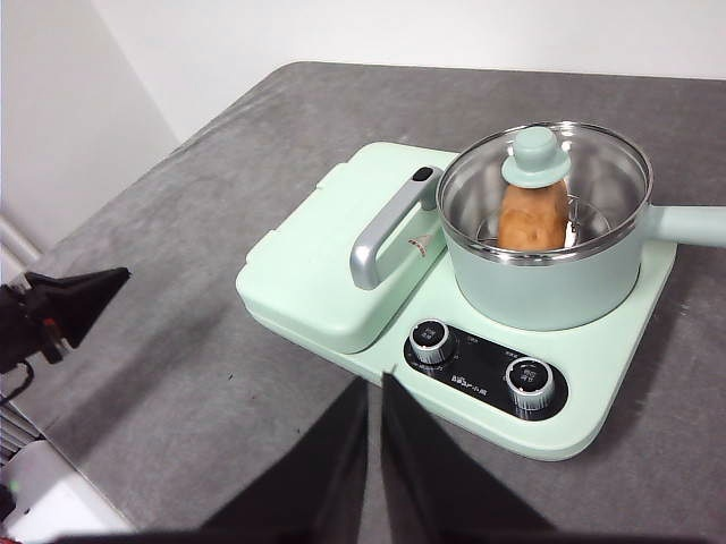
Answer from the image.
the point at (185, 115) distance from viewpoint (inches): 61
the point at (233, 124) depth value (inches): 38
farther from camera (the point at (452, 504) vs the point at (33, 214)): point at (33, 214)
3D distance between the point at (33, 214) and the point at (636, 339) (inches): 61
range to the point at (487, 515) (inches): 3
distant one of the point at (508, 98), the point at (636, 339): point at (508, 98)
